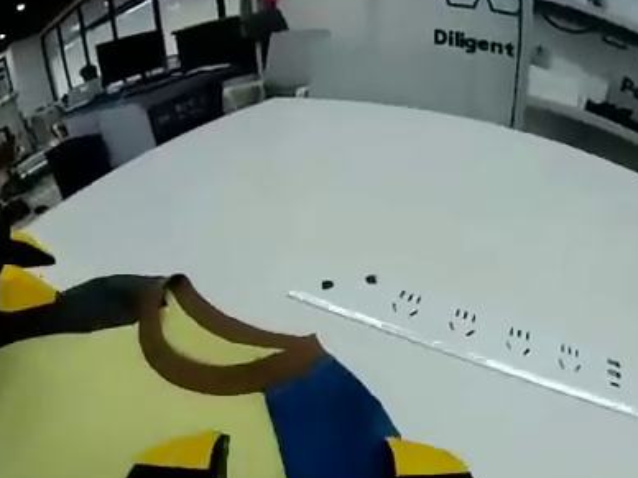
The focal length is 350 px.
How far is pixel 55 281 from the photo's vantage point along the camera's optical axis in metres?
0.281

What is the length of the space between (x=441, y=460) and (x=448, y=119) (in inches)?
27.77

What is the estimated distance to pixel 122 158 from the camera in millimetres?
1950

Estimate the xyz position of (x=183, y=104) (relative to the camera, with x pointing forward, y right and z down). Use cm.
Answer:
(188.5, -79.8, -84.1)

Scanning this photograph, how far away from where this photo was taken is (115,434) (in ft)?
0.496

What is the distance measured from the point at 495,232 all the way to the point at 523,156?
0.923 ft

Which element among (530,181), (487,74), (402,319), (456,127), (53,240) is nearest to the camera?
(402,319)

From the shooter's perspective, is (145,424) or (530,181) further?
(530,181)

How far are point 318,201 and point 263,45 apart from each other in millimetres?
2194

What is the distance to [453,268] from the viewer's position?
0.268 metres

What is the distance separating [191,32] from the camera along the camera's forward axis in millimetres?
2906

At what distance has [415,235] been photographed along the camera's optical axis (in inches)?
12.12

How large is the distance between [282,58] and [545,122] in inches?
64.00

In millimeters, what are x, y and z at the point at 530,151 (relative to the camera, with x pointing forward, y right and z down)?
(517, 370, -163)

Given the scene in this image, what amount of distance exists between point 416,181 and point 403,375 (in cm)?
26.8

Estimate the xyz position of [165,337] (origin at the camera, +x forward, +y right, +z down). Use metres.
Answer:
(0.210, -0.103, 0.065)

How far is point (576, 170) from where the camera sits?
466 mm

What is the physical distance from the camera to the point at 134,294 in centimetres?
24.3

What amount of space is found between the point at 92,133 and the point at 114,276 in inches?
90.79

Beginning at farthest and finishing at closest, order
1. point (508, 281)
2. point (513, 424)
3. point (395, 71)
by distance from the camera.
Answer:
point (395, 71) → point (508, 281) → point (513, 424)

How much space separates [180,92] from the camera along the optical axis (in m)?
1.840

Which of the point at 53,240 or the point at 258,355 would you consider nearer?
the point at 258,355

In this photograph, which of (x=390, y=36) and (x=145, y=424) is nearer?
(x=145, y=424)
